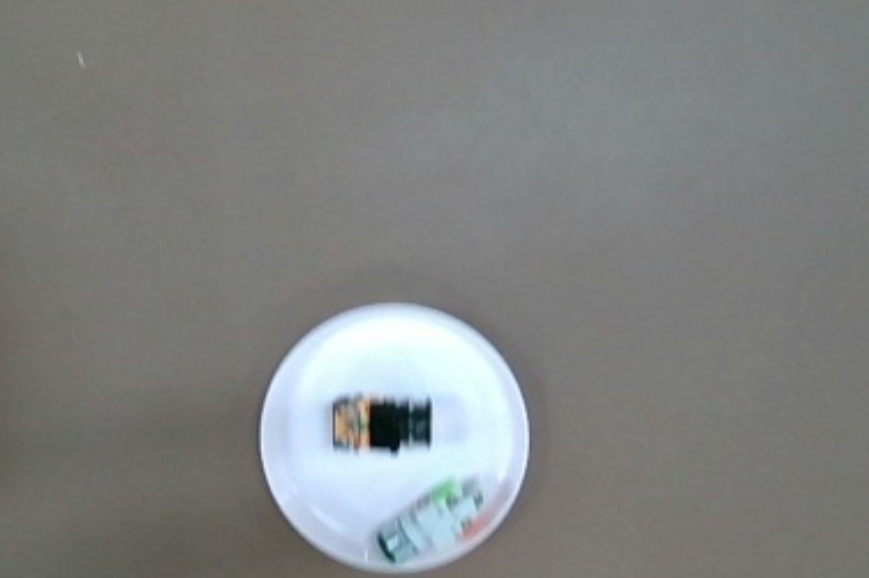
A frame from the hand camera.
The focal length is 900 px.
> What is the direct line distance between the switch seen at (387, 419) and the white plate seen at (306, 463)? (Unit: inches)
2.7 in
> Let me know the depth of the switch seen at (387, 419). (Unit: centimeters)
62.0 cm
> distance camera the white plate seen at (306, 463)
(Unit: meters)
0.634 m
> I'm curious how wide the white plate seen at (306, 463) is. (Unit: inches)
7.4 in
